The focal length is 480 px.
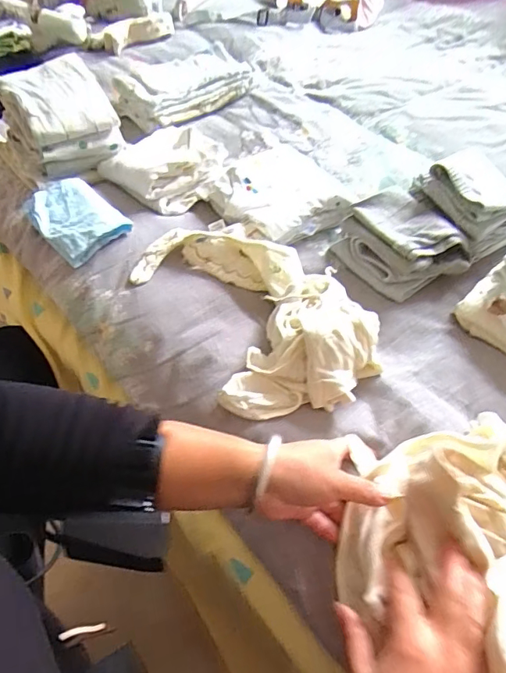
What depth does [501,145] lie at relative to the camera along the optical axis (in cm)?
81.0

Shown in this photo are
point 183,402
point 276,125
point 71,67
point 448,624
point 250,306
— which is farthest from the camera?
point 276,125

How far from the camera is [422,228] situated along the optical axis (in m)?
0.595

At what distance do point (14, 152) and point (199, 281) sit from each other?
0.341m

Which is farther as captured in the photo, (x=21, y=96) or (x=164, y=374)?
(x=21, y=96)

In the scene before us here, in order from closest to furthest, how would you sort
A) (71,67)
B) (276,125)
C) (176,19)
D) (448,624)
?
1. (448,624)
2. (71,67)
3. (276,125)
4. (176,19)

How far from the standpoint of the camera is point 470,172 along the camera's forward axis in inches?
24.49

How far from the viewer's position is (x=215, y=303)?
0.543 meters

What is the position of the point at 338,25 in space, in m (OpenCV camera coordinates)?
(0.222, -0.812, 1.213)

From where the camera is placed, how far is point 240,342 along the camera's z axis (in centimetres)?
51.5

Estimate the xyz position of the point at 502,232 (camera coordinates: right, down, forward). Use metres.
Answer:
(0.335, -0.141, 0.635)

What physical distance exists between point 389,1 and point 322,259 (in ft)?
3.911

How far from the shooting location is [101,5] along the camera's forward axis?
1.090 m

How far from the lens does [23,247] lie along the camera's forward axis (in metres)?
0.628

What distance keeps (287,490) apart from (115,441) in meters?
0.131

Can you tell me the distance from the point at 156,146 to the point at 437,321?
1.545ft

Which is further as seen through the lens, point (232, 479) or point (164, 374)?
point (164, 374)

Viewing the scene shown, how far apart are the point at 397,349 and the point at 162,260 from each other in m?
0.294

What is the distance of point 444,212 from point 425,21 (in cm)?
100.5

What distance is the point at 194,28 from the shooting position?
1.095 m

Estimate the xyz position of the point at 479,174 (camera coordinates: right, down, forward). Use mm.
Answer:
(301, -215, 624)

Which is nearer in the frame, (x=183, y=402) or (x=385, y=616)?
(x=385, y=616)

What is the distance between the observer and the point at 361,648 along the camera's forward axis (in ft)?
1.138
